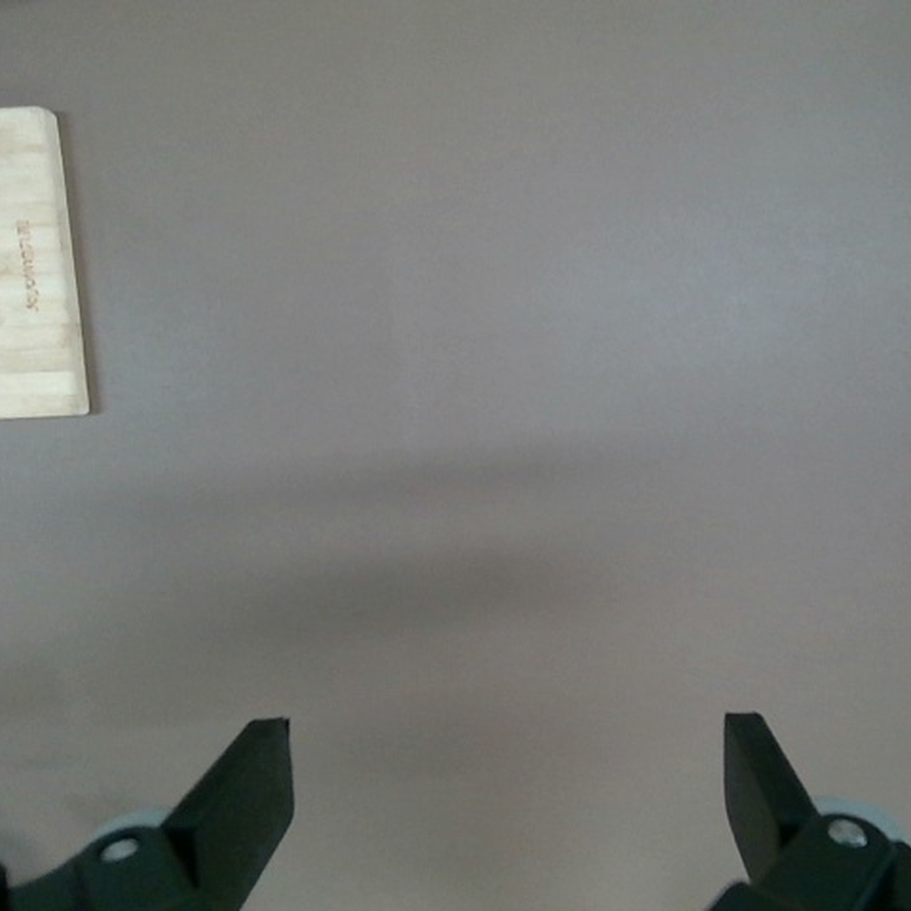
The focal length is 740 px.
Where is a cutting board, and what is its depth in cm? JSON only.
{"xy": [14, 346], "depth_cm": 58.8}
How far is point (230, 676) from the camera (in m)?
0.631
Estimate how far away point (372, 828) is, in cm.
64.2
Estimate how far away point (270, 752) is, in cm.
14.0
